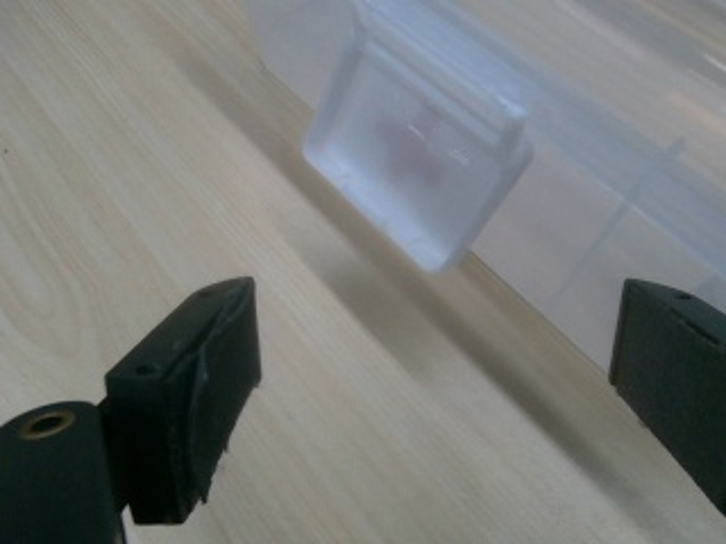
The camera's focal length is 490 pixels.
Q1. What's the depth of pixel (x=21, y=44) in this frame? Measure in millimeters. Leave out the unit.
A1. 283

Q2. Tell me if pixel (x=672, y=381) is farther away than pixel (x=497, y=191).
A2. No.

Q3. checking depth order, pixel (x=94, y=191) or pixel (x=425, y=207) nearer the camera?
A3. pixel (x=425, y=207)

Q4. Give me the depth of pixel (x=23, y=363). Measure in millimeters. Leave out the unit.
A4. 200

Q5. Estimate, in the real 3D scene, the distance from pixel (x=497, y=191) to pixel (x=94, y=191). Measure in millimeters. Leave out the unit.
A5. 191

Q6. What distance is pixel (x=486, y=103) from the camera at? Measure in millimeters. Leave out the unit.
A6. 120

